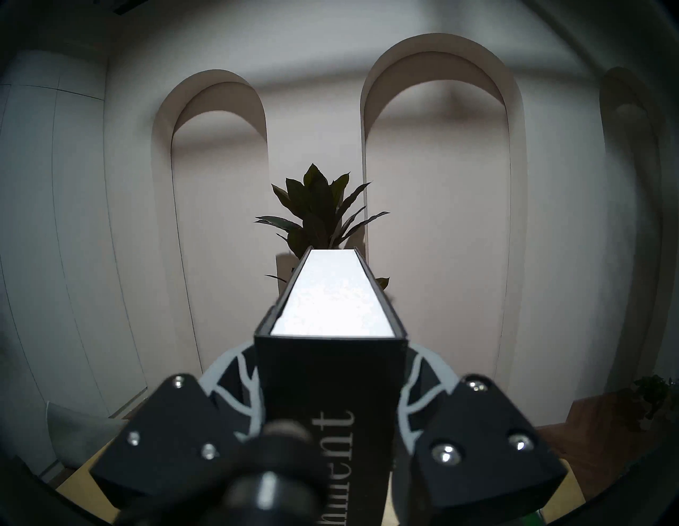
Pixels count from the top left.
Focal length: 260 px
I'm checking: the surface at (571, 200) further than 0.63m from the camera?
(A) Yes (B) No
(A)
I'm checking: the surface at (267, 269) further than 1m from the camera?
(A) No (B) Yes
(B)
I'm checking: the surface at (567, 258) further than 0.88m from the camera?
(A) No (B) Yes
(B)
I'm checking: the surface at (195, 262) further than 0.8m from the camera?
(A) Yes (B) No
(A)
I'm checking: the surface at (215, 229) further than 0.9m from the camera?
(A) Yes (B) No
(A)
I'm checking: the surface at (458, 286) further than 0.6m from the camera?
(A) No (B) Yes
(B)
